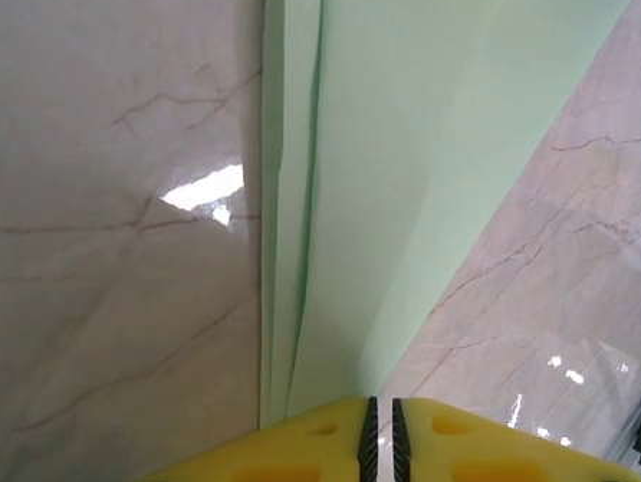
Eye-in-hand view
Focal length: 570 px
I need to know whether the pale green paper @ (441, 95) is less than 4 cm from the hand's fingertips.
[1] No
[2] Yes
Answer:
1
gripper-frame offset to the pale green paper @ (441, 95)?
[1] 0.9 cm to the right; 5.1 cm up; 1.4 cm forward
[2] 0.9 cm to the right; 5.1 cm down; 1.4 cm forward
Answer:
1
